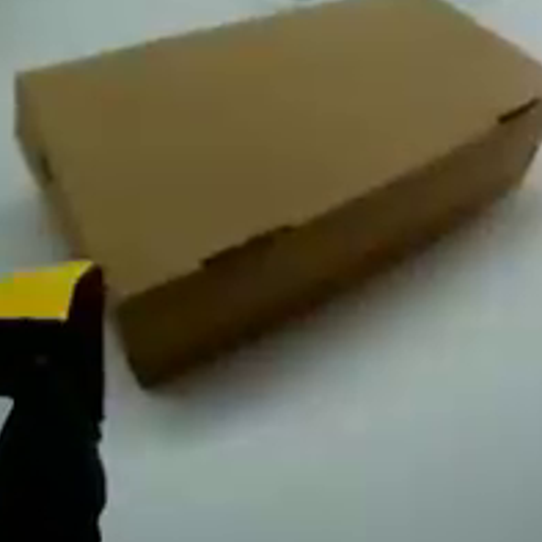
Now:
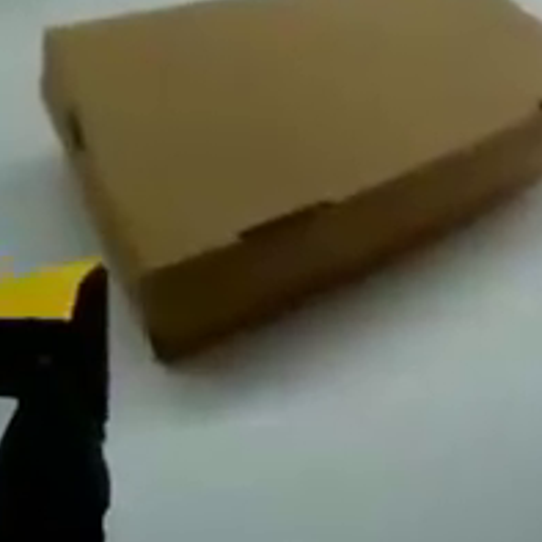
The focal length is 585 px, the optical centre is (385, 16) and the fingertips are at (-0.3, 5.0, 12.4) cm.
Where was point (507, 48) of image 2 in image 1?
[467, 63]
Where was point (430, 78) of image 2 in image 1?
[390, 99]
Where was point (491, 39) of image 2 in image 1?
[450, 56]
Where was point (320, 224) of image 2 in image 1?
[279, 249]
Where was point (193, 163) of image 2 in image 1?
[158, 194]
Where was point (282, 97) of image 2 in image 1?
[244, 126]
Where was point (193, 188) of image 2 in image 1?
[159, 218]
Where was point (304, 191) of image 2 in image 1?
[266, 215]
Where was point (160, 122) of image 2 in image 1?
[127, 156]
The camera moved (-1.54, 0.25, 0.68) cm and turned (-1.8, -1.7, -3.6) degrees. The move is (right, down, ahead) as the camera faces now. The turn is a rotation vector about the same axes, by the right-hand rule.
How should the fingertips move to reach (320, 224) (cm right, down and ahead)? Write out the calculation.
Same point in image 1: (279, 249)
Lens distortion: too large to triangulate
Depth by eye ≈ 22.5 cm
Right of the camera ≈ -2.6 cm
Down from the camera ≈ 8.4 cm
From the fingertips = (right, down, depth) − fingertips = (-2.6, 8.4, 22.5) − (-0.3, 5.0, 12.4) = (-2.3, 3.4, 10.1) cm
Between the fingers? no
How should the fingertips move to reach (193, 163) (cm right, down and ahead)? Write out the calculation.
Same point in image 1: (158, 194)
Lens distortion: too large to triangulate
Depth by eye ≈ 22.3 cm
Right of the camera ≈ -7.8 cm
Down from the camera ≈ 5.9 cm
From the fingertips = (right, down, depth) − fingertips = (-7.8, 5.9, 22.3) − (-0.3, 5.0, 12.4) = (-7.5, 0.9, 9.9) cm
Between the fingers? no
